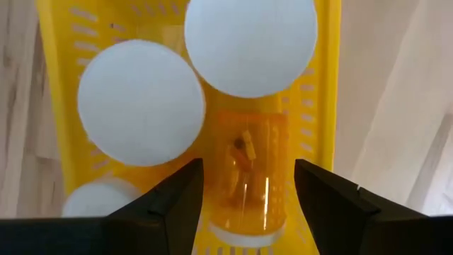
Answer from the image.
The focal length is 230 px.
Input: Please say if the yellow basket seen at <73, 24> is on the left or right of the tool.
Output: From what I can see, left.
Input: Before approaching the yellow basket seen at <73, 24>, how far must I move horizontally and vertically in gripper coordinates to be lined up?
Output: It's 7.9 cm to the left and 6.3 cm up in the gripper's frame.
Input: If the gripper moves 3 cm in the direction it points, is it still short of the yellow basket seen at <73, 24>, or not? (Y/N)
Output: N
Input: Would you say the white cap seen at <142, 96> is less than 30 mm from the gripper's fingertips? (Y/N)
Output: N
